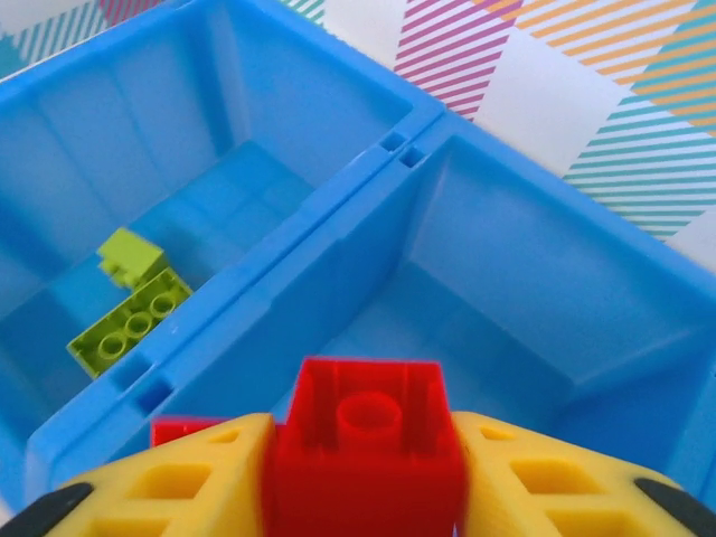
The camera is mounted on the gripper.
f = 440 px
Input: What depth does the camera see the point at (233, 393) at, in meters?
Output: 0.177
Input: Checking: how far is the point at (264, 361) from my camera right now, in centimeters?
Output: 18.4
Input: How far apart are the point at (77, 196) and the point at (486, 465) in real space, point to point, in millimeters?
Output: 256
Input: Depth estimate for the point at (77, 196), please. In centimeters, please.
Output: 24.2
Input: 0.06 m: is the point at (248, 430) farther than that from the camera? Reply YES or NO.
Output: YES
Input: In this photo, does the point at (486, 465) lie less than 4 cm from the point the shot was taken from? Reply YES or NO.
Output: NO
